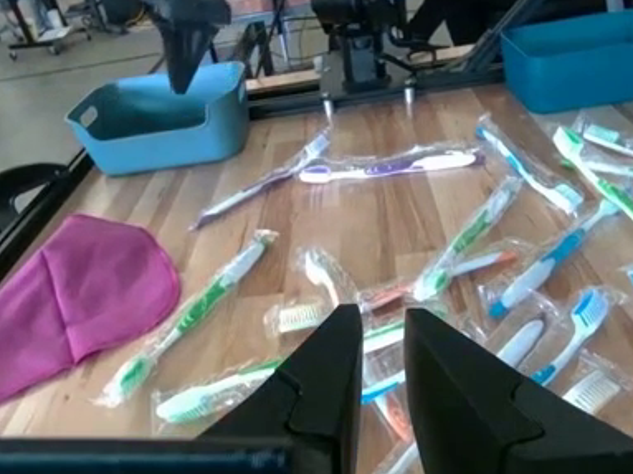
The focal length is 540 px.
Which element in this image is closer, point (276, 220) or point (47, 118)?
point (276, 220)

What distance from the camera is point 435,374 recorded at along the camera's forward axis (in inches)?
3.22

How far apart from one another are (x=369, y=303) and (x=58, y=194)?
0.423 m

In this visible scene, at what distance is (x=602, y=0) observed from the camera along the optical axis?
2.264ft

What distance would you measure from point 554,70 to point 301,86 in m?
0.348

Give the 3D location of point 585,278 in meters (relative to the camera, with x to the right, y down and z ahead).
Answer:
(0.189, 0.029, 0.368)

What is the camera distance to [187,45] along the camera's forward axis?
0.509 metres

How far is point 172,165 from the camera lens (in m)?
0.650

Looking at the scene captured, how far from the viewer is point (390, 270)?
0.420 m

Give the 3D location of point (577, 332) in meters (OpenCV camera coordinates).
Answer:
(0.162, 0.060, 0.325)

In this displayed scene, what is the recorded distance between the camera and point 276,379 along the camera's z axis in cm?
7.5

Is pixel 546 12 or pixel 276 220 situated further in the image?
pixel 546 12

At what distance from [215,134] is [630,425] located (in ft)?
1.644

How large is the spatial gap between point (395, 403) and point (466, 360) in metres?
0.242

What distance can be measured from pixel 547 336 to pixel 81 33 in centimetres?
630.4

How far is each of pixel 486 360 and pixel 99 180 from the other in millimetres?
653

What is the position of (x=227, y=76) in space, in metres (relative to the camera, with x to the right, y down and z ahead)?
(-0.116, -0.209, 0.709)

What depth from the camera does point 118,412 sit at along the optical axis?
34.6 centimetres

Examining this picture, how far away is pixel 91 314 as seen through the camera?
0.429 m

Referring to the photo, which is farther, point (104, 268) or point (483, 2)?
point (483, 2)

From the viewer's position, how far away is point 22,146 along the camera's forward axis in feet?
11.770

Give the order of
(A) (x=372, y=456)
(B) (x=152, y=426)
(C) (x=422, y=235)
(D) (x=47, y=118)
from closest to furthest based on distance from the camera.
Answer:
1. (A) (x=372, y=456)
2. (B) (x=152, y=426)
3. (C) (x=422, y=235)
4. (D) (x=47, y=118)

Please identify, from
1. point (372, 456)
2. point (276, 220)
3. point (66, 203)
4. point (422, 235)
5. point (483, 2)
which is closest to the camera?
point (372, 456)
